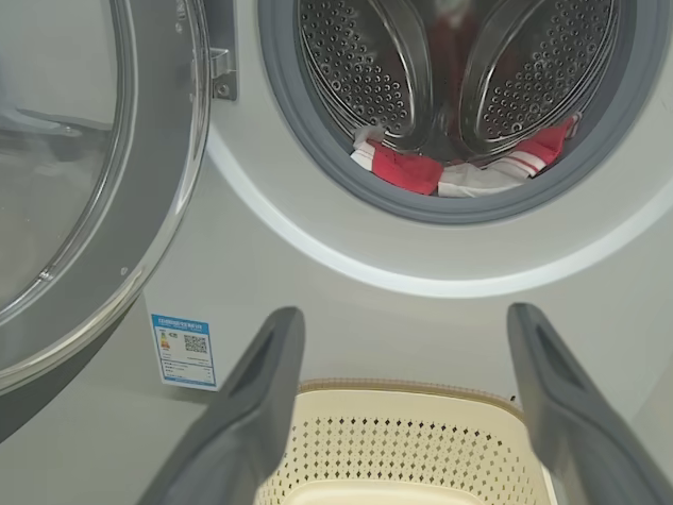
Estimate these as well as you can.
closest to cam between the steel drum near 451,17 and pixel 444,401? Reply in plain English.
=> Between pixel 444,401 and the steel drum near 451,17, the nearer to the camera turns out to be pixel 444,401.
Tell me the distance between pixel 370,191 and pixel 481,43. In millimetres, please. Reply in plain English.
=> Taking depth into account, pixel 370,191 and pixel 481,43 are 355 mm apart.
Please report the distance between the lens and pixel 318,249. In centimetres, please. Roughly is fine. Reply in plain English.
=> Seen from the camera, pixel 318,249 lies at a depth of 48 cm.
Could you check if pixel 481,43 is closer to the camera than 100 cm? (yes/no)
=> yes
